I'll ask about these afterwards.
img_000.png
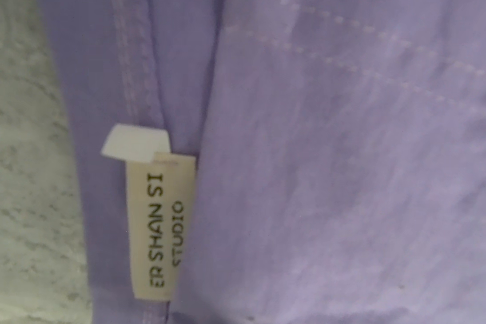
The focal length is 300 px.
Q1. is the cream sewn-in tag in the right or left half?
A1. left

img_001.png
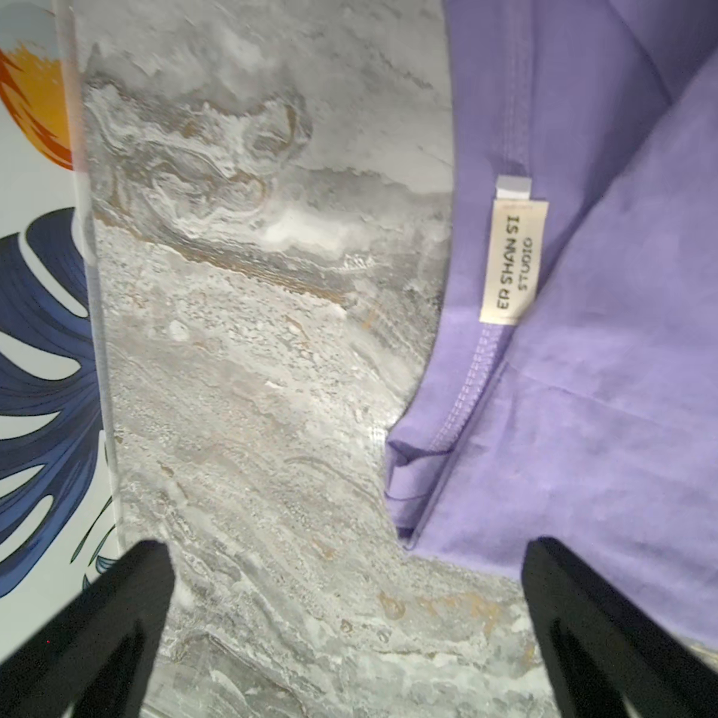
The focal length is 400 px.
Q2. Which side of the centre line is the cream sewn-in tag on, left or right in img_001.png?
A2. right

